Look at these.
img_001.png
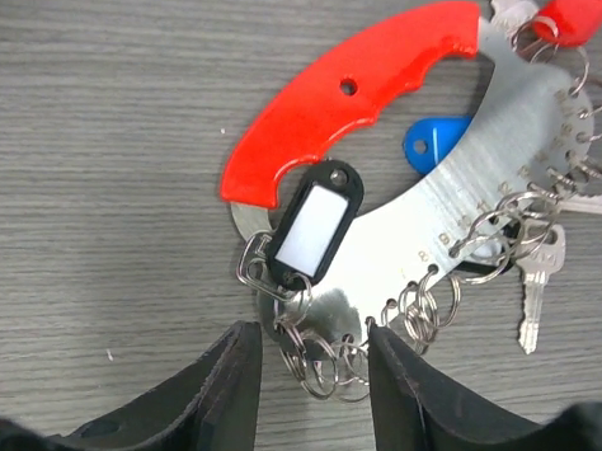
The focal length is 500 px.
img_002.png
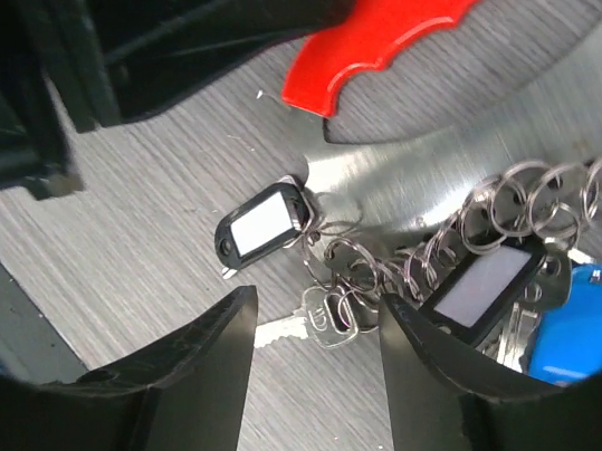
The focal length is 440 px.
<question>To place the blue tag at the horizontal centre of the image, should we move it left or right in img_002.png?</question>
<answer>Left.</answer>
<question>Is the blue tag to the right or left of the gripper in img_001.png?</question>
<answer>Right.</answer>
